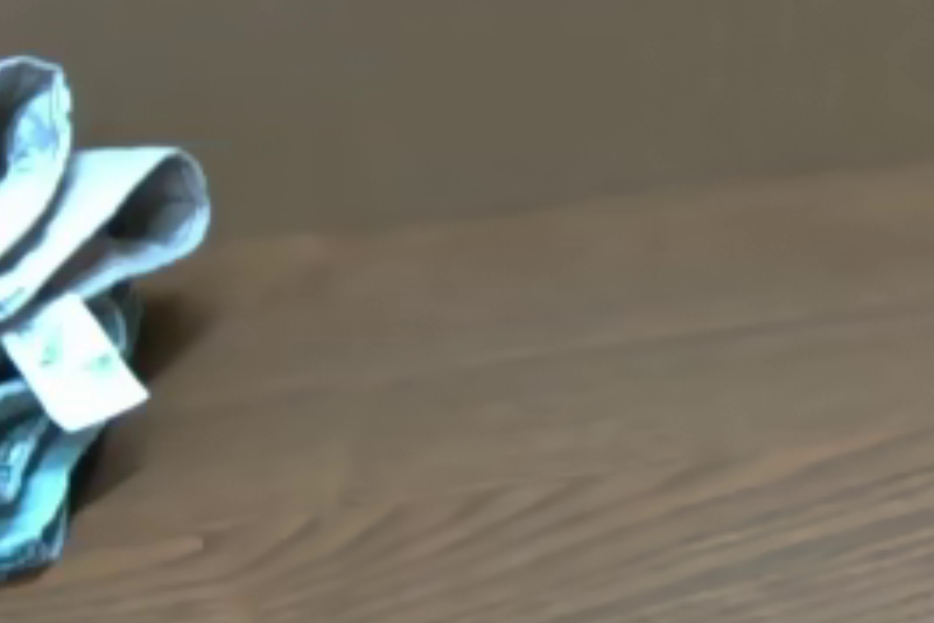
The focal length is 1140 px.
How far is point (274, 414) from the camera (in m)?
0.458
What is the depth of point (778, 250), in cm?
55.8
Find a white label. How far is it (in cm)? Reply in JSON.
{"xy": [68, 358], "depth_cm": 40.3}
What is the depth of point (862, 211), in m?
0.588
